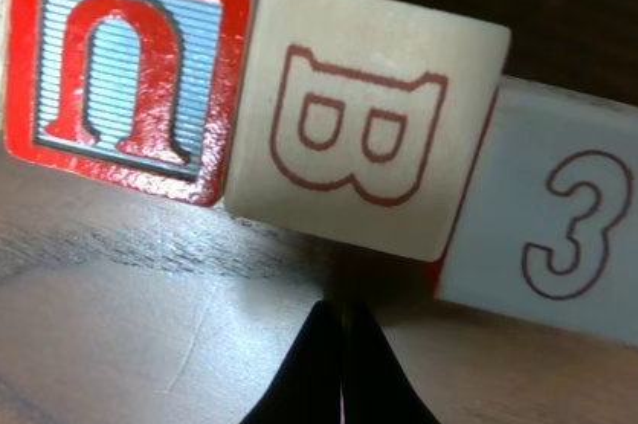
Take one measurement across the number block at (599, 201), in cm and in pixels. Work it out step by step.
Actual size ≈ 2.9 cm
Edges: (560, 325), (629, 107)
Size in pixels = √((629 − 560)² + (325 − 107)²) = 229 px
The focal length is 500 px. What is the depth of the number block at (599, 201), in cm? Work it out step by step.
Distance from the camera = focal length × actual size / size in pixels = 500 × 2.9 / 229 = 6.3 cm
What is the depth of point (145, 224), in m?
0.099
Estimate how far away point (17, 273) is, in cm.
10.4
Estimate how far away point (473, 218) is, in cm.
6.1
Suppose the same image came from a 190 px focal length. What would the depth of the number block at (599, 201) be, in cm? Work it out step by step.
Distance from the camera = focal length × actual size / size in pixels = 190 × 2.9 / 229 = 2.4 cm
